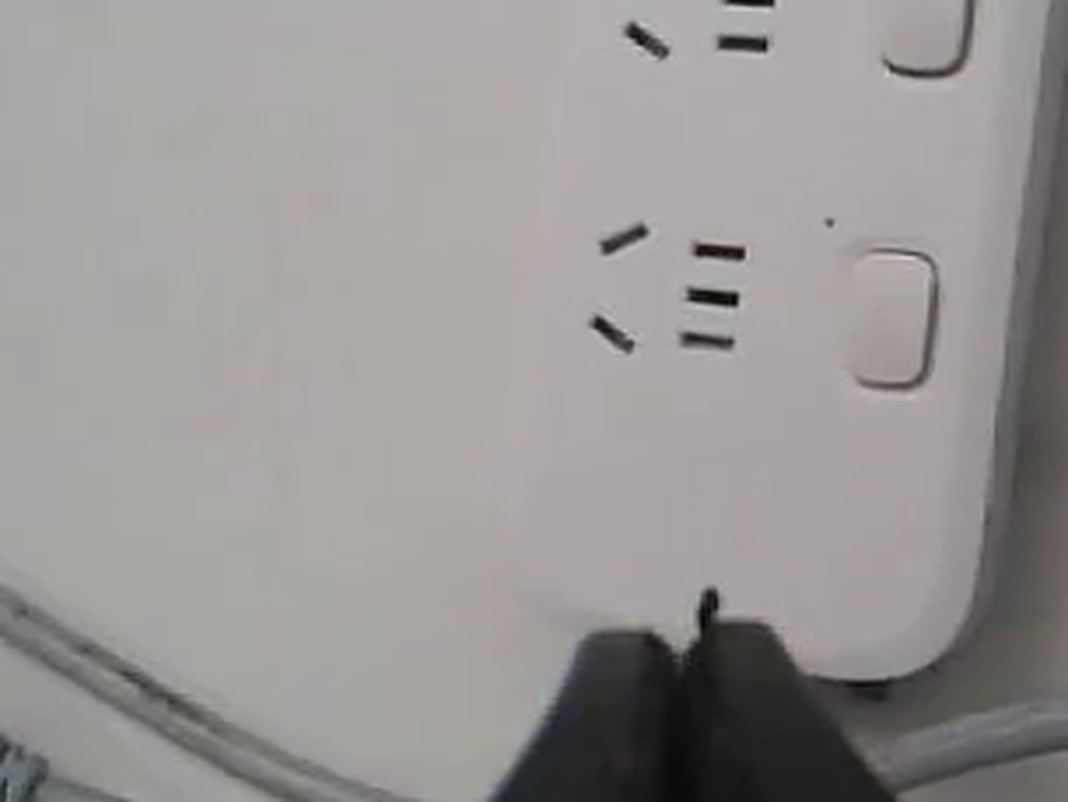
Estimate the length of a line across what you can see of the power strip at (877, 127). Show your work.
Actual size: about 6.9 cm
Opposite edges: (555, 89), (1052, 149)
Size in pixels = sqrt((1052 - 555)^2 + (149 - 89)^2) = 501 px
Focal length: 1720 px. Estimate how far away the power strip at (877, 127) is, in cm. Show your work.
Depth = focal length * actual size / size in pixels = 1720 * 6.9 / 501 = 23.7 cm
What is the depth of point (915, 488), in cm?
22.4
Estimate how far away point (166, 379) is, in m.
0.298
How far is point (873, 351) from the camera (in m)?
0.226
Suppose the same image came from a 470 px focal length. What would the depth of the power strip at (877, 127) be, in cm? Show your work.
Depth = focal length * actual size / size in pixels = 470 * 6.9 / 501 = 6.5 cm
